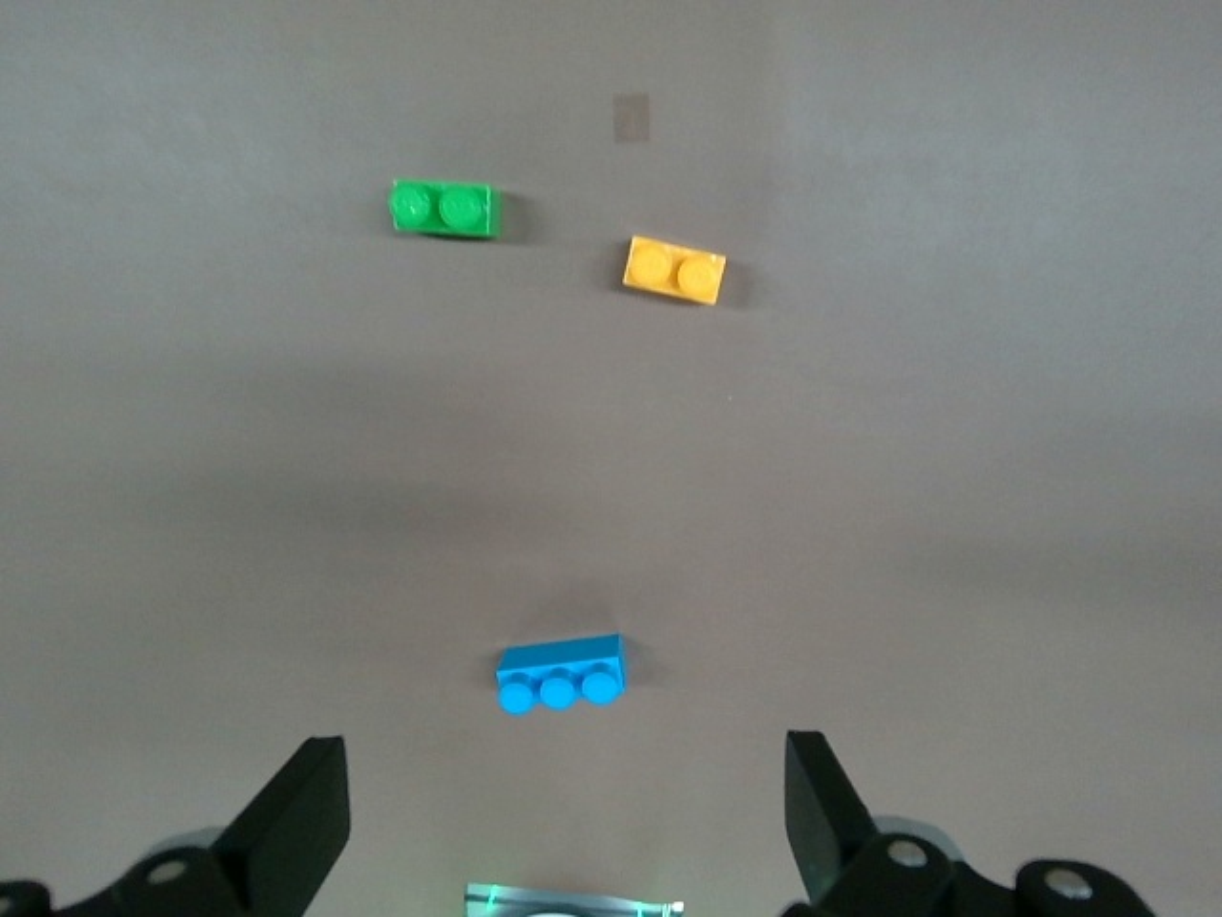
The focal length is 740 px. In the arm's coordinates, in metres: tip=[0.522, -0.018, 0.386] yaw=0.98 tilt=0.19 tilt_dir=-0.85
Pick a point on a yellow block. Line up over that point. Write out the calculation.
Yellow block: at (663, 268)
Spot straight below the gripper: (628, 407)
Offset right in the picture ≈ 0.025 m
Offset up in the picture ≈ 0.097 m
Picture right, in the arm's axes = (cos(yaw), sin(yaw)) = (cos(0.98), sin(0.98)) = (0.557, 0.830)
Picture up, in the arm's axes = (-sin(yaw), cos(yaw)) = (-0.830, 0.557)
Move = offset right * picture right + offset up * picture up = 0.025 * (0.557, 0.830) + 0.097 * (-0.830, 0.557) = (-0.067, 0.075) m
New position = tip + move = (0.522, -0.018) + (-0.067, 0.075) = (0.455, 0.057) m
Length of the move = sqrt((-0.067)^2 + 0.075^2) = 0.101 m
Lined up already (within 0.02 m)? 0.101 >= 0.02, so no
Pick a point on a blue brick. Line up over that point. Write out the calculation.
Blue brick: at (545, 673)
Spot straight below the gripper: (628, 407)
Offset right in the picture ≈ -0.065 m
Offset up in the picture ≈ -0.198 m
Picture right, in the arm's axes = (cos(yaw), sin(yaw)) = (cos(0.98), sin(0.98)) = (0.557, 0.830)
Picture up, in the arm's axes = (-sin(yaw), cos(yaw)) = (-0.830, 0.557)
Move = offset right * picture right + offset up * picture up = -0.065 * (0.557, 0.830) + (-0.198) * (-0.830, 0.557) = (0.128, -0.164) m
New position = tip + move = (0.522, -0.018) + (0.128, -0.164) = (0.650, -0.182) m
Length of the move = sqrt(0.128^2 + (-0.164)^2) = 0.208 m
Lined up already (within 0.02 m)? 0.208 >= 0.02, so no
